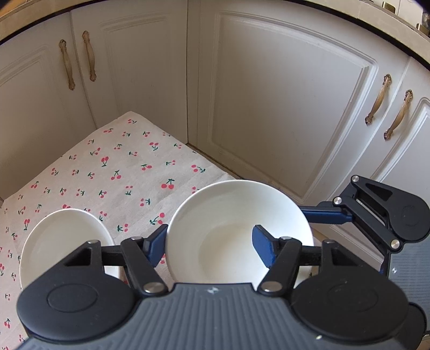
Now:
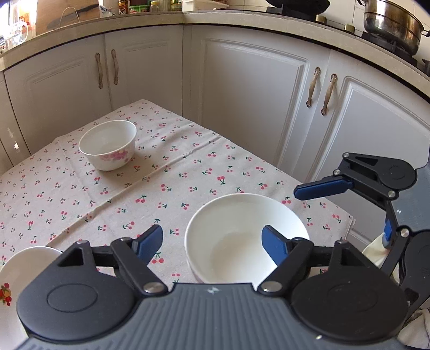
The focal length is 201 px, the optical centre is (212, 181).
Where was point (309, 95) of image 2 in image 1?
[372, 110]
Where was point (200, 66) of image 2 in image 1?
[212, 49]
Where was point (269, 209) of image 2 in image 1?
moved
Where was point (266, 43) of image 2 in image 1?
[317, 26]
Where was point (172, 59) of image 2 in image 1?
[173, 39]
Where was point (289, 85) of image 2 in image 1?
[344, 90]
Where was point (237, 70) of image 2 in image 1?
[269, 58]
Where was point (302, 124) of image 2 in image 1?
[354, 144]
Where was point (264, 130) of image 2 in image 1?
[301, 142]
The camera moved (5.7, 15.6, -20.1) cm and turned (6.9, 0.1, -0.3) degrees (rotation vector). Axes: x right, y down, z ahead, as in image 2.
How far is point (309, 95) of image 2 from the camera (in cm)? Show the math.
Same point in image 1: (372, 110)
Lens distortion: too large to triangulate
Depth by eye: about 54.9 cm
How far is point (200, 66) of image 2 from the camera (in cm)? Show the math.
Same point in image 1: (212, 49)
Lens distortion: too large to triangulate
Depth by eye: about 78.9 cm
